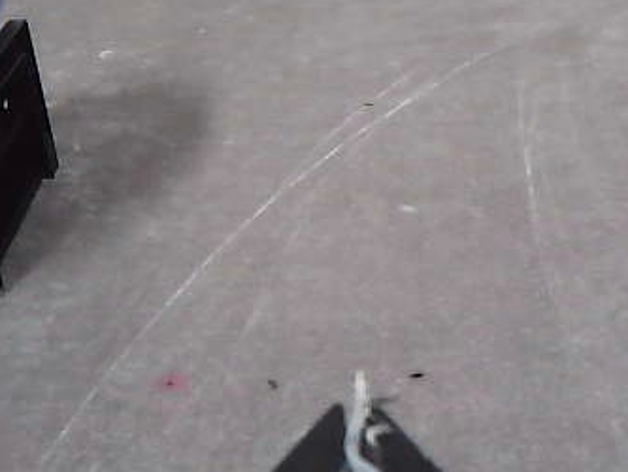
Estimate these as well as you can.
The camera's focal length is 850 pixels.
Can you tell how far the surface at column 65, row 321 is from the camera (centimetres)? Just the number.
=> 34.1
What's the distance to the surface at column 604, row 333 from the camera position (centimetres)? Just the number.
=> 32.8
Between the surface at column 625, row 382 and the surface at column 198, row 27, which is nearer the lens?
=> surface at column 625, row 382
